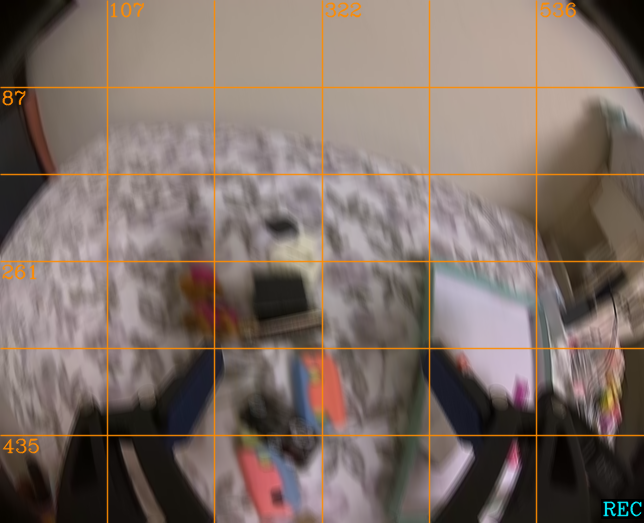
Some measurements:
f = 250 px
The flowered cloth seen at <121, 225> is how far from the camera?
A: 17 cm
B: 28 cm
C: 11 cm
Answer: B
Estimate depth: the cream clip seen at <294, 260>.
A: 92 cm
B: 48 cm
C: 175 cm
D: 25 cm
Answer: D
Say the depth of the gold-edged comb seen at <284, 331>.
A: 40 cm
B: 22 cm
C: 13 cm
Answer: B
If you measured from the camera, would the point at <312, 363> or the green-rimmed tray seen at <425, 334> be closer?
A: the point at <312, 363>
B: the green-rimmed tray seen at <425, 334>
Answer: A
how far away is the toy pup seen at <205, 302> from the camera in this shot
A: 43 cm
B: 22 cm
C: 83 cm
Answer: B
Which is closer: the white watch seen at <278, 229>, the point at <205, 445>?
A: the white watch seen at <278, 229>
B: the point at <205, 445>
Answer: B
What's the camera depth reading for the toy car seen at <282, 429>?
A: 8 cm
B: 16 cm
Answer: B
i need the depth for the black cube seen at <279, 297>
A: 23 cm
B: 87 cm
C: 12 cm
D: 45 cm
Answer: A
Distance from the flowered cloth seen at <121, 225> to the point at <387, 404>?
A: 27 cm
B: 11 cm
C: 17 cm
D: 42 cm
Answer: D
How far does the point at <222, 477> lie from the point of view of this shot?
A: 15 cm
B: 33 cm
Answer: A
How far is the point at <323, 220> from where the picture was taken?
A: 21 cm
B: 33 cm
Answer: B
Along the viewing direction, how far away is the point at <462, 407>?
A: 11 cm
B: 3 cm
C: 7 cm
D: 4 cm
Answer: C
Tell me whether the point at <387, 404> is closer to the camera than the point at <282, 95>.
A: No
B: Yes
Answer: B
